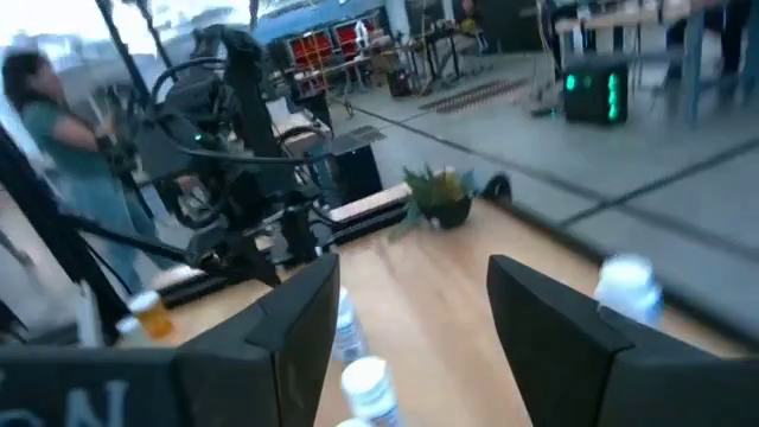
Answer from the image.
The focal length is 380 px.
The gripper is lined up with the white bottle at (629, 291) once it moves 22.2 cm right and 13.6 cm down.
To point right at the white-capped medicine bottle at (364, 381), the image-frame shift for the gripper is down.
Laterally, the white-capped medicine bottle at (364, 381) lies away from the gripper tips by 2.4 cm left.
Along the gripper's pointing direction, the white-capped medicine bottle at (364, 381) lies ahead of the fingertips by 16.6 cm.
